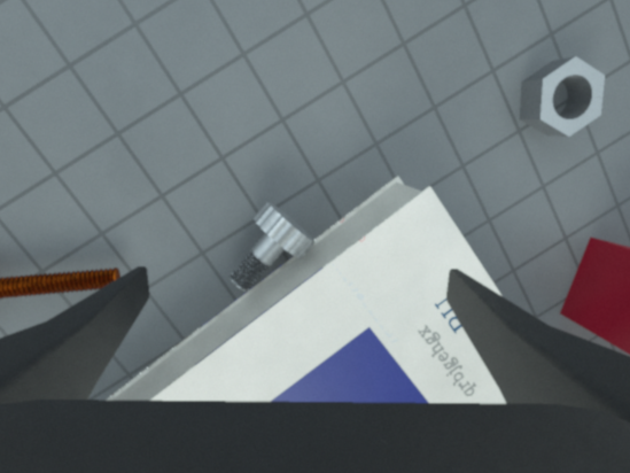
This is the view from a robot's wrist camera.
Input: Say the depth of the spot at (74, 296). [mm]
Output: ~178 mm.
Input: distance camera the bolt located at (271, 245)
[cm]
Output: ~17.0 cm.
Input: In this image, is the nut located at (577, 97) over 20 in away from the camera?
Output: No.
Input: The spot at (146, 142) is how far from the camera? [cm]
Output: ~16.9 cm.
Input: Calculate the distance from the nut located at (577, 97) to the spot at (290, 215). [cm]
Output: ~12.5 cm.
